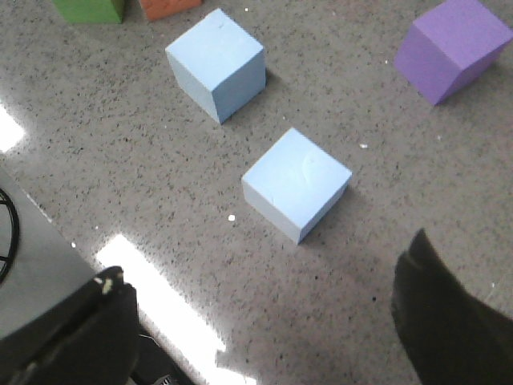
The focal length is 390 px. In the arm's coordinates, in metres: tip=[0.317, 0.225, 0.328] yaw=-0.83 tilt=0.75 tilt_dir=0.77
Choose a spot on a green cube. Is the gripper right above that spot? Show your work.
Green cube: pixel (104, 12)
Going straight down, the gripper lands at: (272, 327)
Offset right in the picture ≈ -0.160 m
Offset up in the picture ≈ 0.301 m
Picture right, in the arm's axes = (cos(yaw), sin(yaw)) = (cos(-0.83), sin(-0.83)) = (0.675, -0.738)
Picture up, in the arm's axes = (-sin(yaw), cos(yaw)) = (0.738, 0.675)
Move = offset right × picture right + offset up × picture up = -0.160 × (0.675, -0.738) + 0.301 × (0.738, 0.675) = (0.114, 0.321) m
Target = tip + move = (0.317, 0.225) + (0.114, 0.321) = (0.431, 0.546) m
Distance to move = √(0.114² + 0.321²) = 0.341 m
Lined up (within 0.02 m)? 0.341 ≥ 0.02, so no
